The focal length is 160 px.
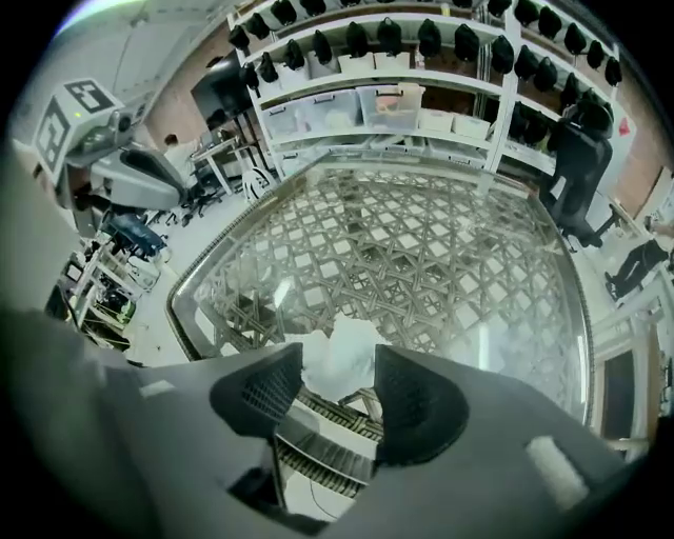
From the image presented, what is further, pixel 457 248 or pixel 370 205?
pixel 370 205

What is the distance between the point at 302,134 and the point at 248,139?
1171 mm

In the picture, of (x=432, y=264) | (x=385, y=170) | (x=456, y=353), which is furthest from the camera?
(x=385, y=170)

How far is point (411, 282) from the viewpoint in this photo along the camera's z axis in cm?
17.4

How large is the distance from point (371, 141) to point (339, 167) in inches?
43.11

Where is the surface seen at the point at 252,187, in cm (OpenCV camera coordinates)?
(-87.8, -78.1, 134.5)

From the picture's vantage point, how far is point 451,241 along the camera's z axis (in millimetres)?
203

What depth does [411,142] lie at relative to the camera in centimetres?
107.8

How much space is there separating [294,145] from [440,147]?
135.1 centimetres

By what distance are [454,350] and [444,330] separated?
24 millimetres

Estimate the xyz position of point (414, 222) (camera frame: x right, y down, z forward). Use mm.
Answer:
(116, -71, 233)

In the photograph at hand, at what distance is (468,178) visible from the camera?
1.001 feet

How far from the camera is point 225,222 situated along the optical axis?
1.561m

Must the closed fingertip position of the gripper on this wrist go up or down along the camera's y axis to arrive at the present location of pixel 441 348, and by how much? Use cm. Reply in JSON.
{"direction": "down", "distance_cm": 2.9}

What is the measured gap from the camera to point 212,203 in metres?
2.039

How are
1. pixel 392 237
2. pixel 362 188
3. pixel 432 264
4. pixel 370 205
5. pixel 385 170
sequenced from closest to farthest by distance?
pixel 432 264
pixel 392 237
pixel 370 205
pixel 362 188
pixel 385 170

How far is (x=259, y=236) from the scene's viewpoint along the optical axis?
0.851ft

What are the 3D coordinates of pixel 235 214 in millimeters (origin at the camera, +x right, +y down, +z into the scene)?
(-1262, -631, 1630)

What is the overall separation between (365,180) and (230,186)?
2.698m

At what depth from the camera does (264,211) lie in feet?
0.981

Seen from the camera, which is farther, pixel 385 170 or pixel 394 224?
pixel 385 170

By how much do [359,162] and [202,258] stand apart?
0.441 meters

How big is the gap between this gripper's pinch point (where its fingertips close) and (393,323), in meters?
0.072

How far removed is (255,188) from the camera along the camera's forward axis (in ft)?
4.457

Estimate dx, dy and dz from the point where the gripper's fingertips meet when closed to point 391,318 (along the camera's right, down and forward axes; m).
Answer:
(0.057, -0.001, 0.045)

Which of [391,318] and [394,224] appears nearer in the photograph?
[391,318]

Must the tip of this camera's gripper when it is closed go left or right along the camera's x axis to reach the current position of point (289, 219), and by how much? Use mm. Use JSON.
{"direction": "left", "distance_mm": 89}
